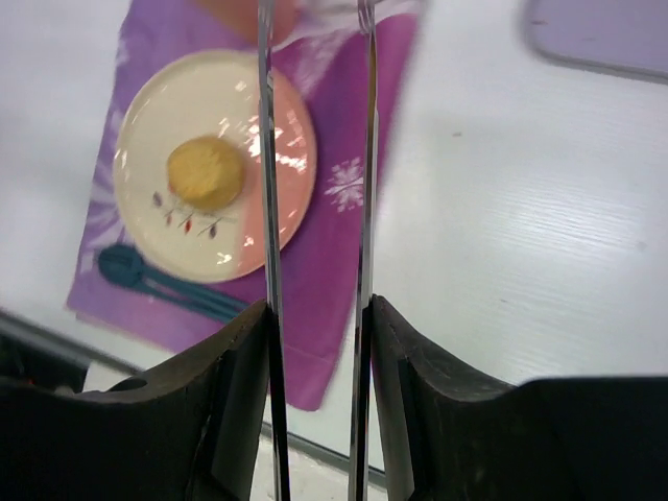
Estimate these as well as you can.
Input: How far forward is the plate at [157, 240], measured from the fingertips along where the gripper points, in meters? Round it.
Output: 0.18m.
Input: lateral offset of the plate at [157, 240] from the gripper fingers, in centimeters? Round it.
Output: Left by 16cm.
